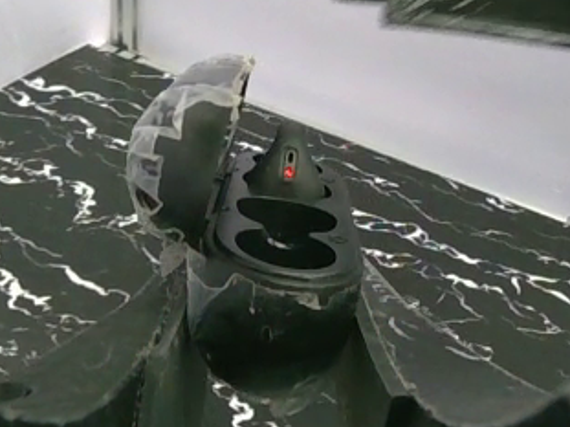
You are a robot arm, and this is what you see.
- Between the dark hinged shell at pixel (274,239) and the surface at (327,109), which is nearer the lens?
- Checking the surface at (327,109) against the dark hinged shell at pixel (274,239), the one with less depth is the dark hinged shell at pixel (274,239).
- Estimate the camera's range to the surface at (222,79).
- Measured from the camera, the surface at (222,79) is 0.100 metres away.
- How far away does the surface at (396,354) sit from the point where this was shot?
- The depth at the surface at (396,354) is 0.089 metres.
- Camera-to-surface at (219,314) range?
- In camera coordinates, the surface at (219,314) has a depth of 0.100 metres.
- distance from camera to the surface at (255,352)?
- The camera sees the surface at (255,352) at a depth of 0.102 metres.
